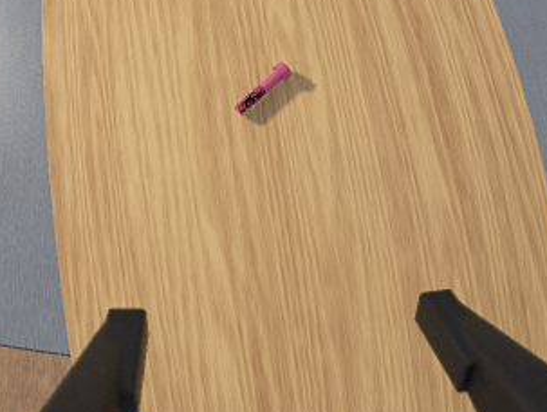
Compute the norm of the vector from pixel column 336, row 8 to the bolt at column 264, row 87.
8.2cm
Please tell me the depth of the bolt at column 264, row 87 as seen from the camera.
32.6cm
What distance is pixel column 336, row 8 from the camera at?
34.2cm
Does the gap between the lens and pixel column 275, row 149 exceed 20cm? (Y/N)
Y
